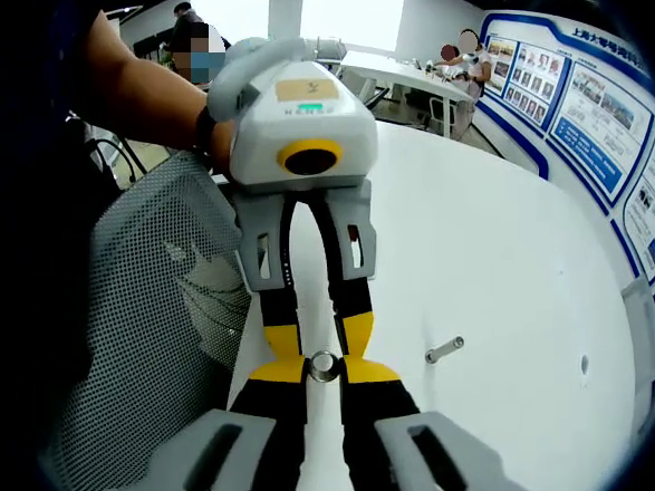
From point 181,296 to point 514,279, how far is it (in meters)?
0.469

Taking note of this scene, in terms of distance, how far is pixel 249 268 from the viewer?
13.4 centimetres

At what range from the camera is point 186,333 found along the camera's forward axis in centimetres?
19.1

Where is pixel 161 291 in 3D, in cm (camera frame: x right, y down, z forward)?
(-15.1, 4.2, 17.2)

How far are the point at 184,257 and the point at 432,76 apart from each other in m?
2.814

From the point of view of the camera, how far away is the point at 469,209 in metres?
0.397

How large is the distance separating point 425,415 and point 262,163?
4.42 inches

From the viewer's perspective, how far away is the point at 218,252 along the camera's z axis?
9.40 inches

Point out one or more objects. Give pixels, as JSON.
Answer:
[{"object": "small metal ring", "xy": [321, 365]}]

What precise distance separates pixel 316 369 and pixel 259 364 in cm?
12.9

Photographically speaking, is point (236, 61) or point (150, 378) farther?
point (150, 378)

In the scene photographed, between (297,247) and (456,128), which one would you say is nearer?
(297,247)

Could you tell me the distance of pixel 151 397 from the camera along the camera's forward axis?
13.1 cm

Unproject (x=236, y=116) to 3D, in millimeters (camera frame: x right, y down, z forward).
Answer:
(-44, -62, 95)

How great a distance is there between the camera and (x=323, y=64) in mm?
3109

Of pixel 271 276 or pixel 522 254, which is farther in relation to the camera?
pixel 522 254

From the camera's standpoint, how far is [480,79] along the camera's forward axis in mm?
1460

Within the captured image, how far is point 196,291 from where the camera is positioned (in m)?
0.210
